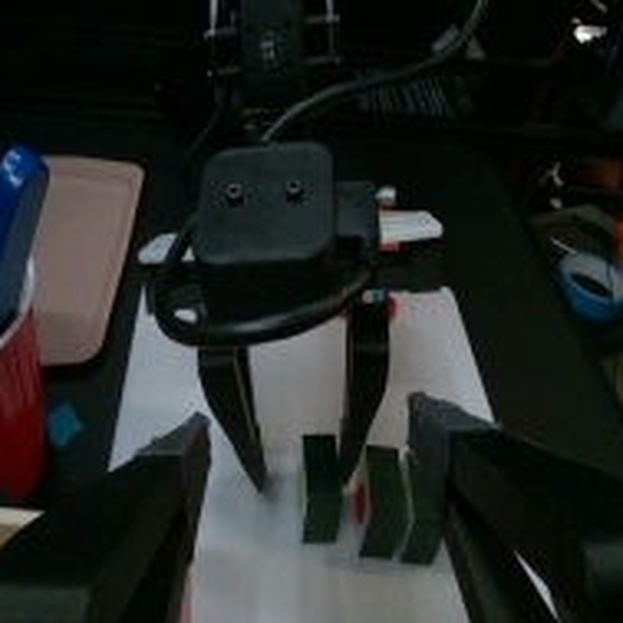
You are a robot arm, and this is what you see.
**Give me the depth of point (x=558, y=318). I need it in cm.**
44.9 cm

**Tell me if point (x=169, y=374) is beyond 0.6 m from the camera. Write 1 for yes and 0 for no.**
0

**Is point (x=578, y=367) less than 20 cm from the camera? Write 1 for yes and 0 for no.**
0

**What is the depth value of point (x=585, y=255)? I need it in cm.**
78.9 cm

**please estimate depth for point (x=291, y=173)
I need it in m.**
0.194 m

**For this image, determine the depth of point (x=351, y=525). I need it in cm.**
30.7 cm

